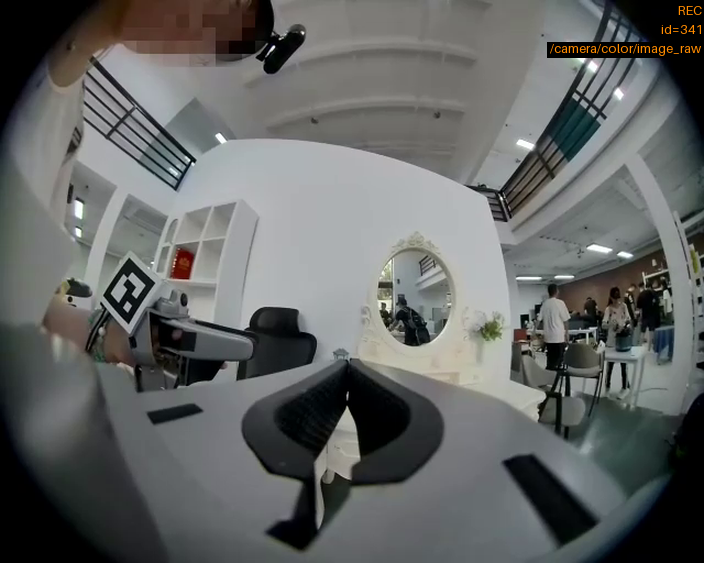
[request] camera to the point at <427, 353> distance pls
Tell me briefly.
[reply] I'd estimate 824 millimetres.
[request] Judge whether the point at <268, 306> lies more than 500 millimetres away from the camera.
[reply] yes
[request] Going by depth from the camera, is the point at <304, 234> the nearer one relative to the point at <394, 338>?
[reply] no
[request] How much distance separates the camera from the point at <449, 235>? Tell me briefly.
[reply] About 1016 millimetres from the camera.
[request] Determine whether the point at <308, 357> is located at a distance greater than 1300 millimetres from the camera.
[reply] no
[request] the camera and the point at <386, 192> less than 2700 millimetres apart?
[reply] yes
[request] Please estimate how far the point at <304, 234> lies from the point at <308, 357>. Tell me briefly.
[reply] 837 millimetres or so.
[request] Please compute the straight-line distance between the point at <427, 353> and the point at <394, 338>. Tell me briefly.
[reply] Just about 206 millimetres.
